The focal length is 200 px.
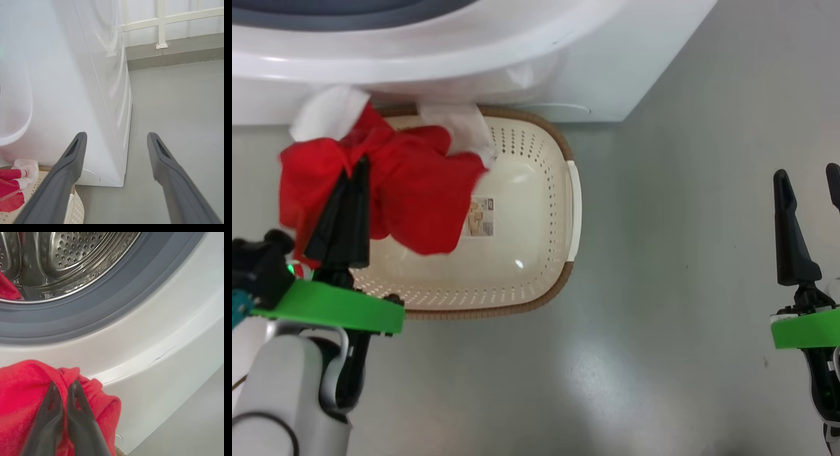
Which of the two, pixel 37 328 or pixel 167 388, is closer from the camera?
pixel 37 328

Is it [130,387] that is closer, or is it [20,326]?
[20,326]

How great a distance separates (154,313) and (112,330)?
0.156 feet

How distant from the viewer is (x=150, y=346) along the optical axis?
0.815 feet

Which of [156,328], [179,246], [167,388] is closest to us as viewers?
[179,246]

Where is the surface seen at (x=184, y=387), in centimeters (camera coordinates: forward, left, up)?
(33.2, -11.0, -6.9)

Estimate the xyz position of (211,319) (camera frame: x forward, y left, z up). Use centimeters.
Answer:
(24.7, -10.6, 2.5)

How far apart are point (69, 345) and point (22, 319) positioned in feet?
0.20

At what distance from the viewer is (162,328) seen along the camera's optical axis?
243 millimetres

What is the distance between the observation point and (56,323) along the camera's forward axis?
21.0 centimetres

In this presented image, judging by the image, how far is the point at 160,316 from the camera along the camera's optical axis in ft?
0.78

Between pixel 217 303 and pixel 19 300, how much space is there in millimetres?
212

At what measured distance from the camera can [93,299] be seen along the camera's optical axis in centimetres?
21.4

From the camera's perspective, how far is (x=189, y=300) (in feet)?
0.76

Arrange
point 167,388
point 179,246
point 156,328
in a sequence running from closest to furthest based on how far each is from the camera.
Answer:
point 179,246 < point 156,328 < point 167,388

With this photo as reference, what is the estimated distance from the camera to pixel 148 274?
0.21 meters

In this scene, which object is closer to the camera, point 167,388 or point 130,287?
point 130,287

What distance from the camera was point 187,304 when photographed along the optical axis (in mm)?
233

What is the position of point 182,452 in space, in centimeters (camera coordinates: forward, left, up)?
(55.7, -19.1, -29.7)

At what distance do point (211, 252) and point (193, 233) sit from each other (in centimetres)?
3.0

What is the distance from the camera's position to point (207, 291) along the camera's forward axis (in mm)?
227

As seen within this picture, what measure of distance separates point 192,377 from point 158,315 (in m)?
0.13

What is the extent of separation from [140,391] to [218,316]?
13.5cm
